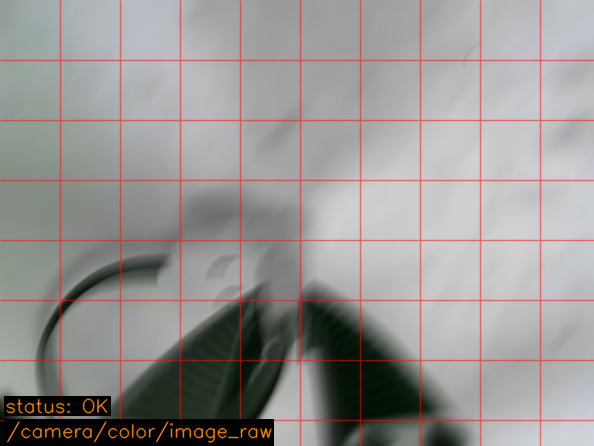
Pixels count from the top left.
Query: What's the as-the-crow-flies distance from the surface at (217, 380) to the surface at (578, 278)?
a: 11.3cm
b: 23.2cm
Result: a
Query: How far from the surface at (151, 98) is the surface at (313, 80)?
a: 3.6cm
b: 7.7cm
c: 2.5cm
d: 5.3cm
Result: d
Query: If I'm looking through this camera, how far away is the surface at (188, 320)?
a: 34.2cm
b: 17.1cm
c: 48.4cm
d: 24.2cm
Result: b
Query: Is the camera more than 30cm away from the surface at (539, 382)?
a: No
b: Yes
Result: a
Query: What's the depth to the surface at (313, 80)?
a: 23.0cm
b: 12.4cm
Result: b
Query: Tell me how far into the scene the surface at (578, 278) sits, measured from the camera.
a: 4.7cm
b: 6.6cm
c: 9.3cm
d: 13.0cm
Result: d
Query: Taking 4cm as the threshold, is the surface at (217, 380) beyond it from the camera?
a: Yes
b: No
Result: a
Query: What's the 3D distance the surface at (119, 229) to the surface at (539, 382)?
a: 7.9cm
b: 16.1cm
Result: b
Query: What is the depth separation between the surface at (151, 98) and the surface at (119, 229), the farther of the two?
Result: 2.3cm
